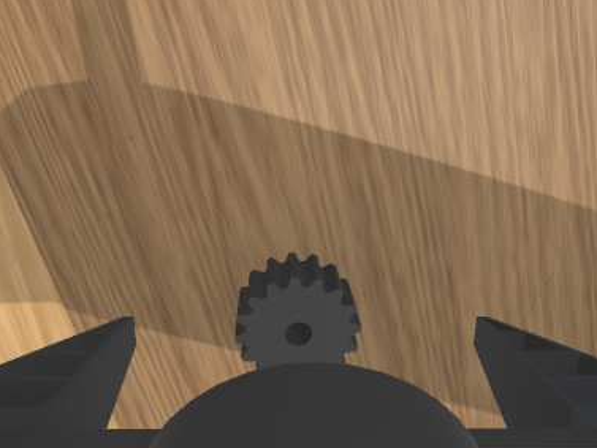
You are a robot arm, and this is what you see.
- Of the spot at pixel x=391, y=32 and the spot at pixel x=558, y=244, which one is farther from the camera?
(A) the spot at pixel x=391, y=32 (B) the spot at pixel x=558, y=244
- (B) the spot at pixel x=558, y=244
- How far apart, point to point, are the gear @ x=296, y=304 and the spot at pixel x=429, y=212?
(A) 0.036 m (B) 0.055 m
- (B) 0.055 m
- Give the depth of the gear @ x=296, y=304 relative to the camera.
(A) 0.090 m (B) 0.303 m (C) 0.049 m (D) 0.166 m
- (D) 0.166 m
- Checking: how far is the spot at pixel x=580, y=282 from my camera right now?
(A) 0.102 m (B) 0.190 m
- (B) 0.190 m
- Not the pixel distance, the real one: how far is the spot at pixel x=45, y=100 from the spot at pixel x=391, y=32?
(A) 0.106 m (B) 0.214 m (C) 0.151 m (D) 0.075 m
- (A) 0.106 m
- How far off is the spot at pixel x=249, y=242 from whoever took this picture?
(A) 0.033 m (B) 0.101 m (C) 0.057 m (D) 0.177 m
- (D) 0.177 m
